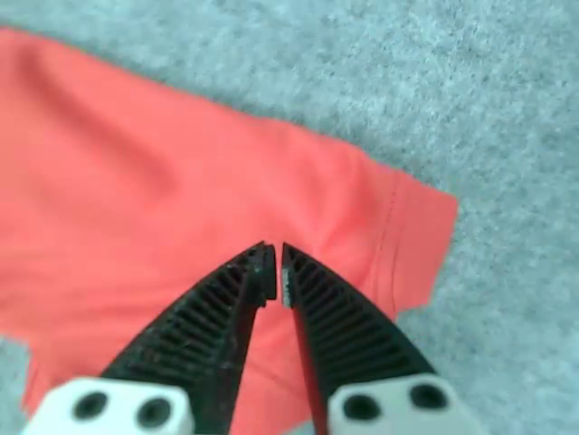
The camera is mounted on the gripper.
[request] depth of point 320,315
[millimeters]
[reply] about 101 millimeters
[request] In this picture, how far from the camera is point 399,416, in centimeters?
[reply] about 7.2 centimeters
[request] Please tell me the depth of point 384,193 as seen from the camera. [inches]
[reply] about 7.5 inches
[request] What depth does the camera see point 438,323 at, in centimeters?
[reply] about 21.1 centimeters
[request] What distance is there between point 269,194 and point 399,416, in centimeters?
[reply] about 12.4 centimeters
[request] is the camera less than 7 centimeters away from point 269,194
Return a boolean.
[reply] false
